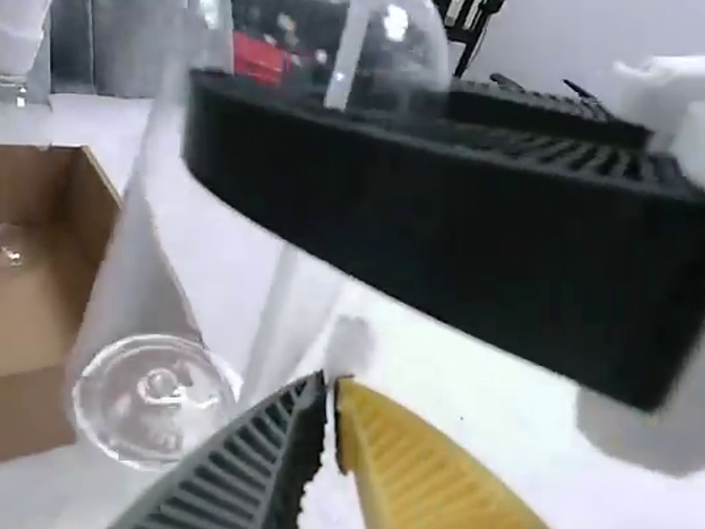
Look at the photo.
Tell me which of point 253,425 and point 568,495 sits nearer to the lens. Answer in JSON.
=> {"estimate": "point 253,425"}
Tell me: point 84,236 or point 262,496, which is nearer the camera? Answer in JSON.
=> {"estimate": "point 262,496"}
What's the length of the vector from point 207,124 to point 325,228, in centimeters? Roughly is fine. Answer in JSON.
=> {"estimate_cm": 2}
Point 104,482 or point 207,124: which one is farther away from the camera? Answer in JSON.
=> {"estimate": "point 104,482"}
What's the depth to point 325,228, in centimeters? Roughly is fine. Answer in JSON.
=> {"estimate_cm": 6}
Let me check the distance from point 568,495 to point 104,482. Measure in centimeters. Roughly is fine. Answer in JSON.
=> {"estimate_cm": 22}
